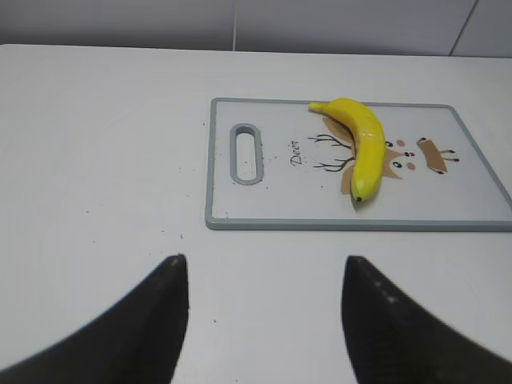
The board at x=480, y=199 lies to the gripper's right.
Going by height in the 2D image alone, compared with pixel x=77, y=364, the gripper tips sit higher.
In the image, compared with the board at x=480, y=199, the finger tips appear lower.
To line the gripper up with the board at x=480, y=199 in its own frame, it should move 26 cm to the right and 11 cm down.
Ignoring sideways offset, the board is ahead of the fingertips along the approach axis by 33 cm.
